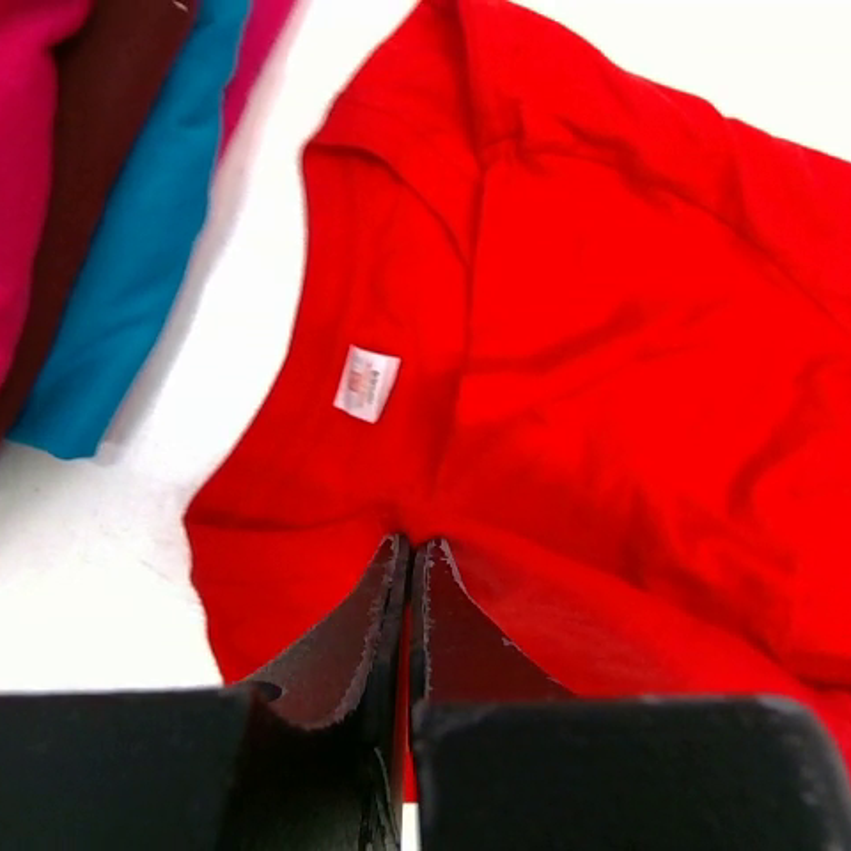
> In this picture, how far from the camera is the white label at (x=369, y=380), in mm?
Depth: 264 mm.
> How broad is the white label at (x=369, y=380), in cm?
Best guess: 1.9 cm.
